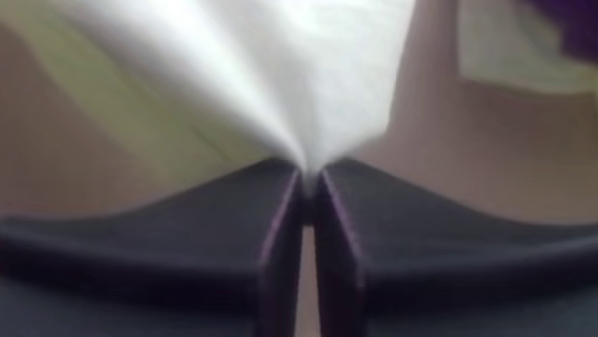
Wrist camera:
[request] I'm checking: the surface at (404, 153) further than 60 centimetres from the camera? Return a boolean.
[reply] false
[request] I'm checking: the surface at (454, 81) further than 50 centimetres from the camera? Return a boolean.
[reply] false
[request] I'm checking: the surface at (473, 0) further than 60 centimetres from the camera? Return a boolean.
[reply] false
